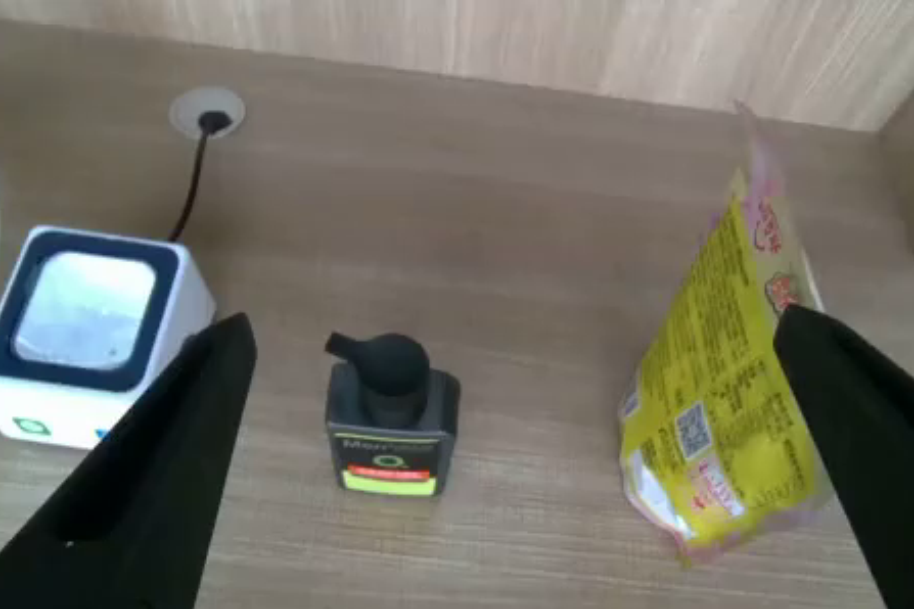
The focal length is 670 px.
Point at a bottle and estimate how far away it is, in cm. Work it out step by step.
Position in the image: (391, 399)
Endpoints: (326, 414), (457, 414)
Apparent span = 457 - 326 = 131 px
Actual span ≈ 6.1 cm
Distance from the camera = focal length × actual span / apparent span = 670 × 6.1 / 131 = 31.2 cm
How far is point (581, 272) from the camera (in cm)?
48.0
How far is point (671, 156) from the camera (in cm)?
53.6
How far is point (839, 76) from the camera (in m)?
0.520
